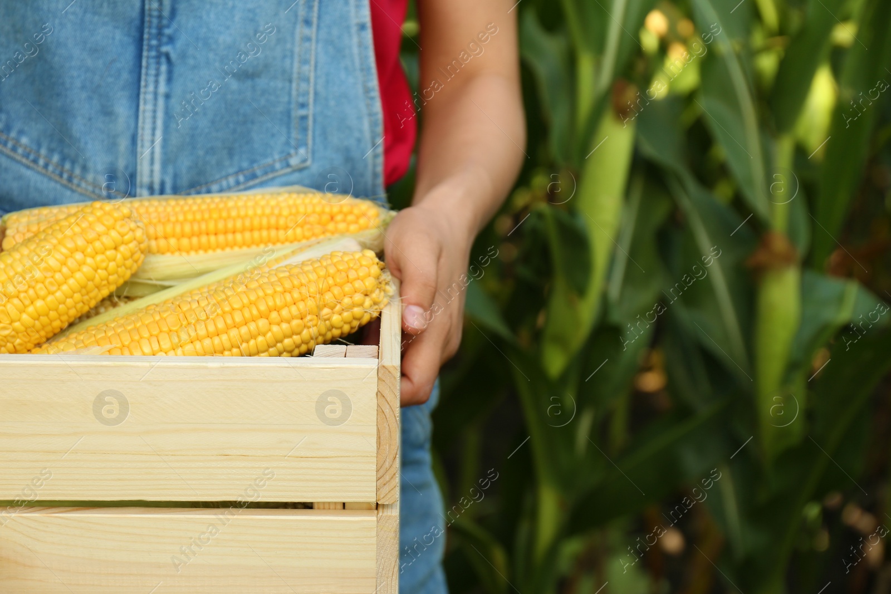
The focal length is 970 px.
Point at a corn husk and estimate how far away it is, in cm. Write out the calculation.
Location: (234, 271)
Edge pixels: (49, 341), (381, 231)
Span in pixels = sqrt((381 - 49)**2 + (341 - 231)**2) = 350 px
Actual span ~ 18.0 cm
Depth = focal length * actual span / span in pixels = 970 * 18.0 / 350 = 49.9 cm
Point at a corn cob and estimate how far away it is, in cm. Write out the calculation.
Location: (251, 313)
Edge pixels: (35, 351), (387, 286)
Span in pixels = sqrt((387 - 35)**2 + (351 - 286)**2) = 358 px
Actual span ~ 16.5 cm
Depth = focal length * actual span / span in pixels = 970 * 16.5 / 358 = 44.7 cm
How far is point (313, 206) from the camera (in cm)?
51.5
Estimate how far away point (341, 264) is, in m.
0.46
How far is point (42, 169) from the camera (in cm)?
51.5
